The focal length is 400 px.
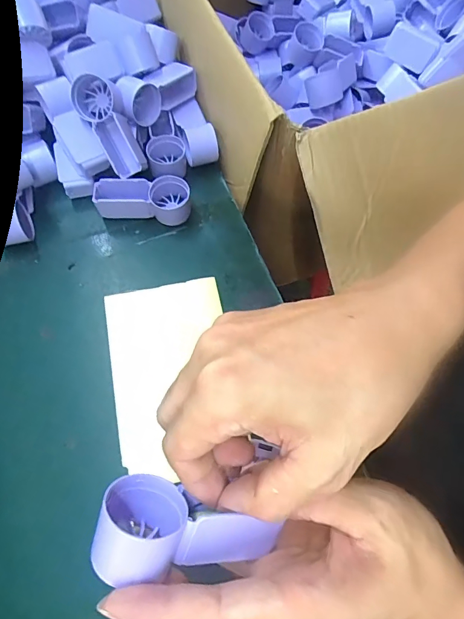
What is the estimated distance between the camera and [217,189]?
429 millimetres

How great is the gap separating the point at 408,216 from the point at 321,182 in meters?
0.09

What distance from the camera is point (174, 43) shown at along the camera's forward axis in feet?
1.40

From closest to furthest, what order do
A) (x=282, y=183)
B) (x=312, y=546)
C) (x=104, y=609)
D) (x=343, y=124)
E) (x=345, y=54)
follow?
(x=104, y=609)
(x=312, y=546)
(x=343, y=124)
(x=282, y=183)
(x=345, y=54)

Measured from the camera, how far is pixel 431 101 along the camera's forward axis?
33.2cm

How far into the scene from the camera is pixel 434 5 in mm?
528

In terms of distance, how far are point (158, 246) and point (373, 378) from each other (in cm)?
29.7

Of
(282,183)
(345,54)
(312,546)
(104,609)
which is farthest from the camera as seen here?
(345,54)

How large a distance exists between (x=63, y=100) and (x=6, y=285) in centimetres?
18.5

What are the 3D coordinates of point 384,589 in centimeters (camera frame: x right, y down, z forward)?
(6.9, 12.6, 17.8)

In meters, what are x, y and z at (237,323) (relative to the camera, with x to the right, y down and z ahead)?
(0.002, 0.006, 0.180)

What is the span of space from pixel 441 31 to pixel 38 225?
51.3 centimetres

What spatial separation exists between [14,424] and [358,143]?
0.38 meters

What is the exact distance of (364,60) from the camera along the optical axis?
0.51 meters

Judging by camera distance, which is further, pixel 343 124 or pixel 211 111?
pixel 211 111

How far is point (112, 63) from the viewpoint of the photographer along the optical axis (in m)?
0.39

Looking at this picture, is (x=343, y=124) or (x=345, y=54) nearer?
(x=343, y=124)

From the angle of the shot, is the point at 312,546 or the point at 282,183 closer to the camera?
the point at 312,546

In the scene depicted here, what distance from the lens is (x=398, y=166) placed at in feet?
1.11

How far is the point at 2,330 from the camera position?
0.36 m

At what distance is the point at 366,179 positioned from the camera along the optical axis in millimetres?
339

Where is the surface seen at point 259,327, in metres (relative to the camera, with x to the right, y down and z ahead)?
(0.012, 0.008, 0.174)

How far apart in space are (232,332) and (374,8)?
57.4 cm
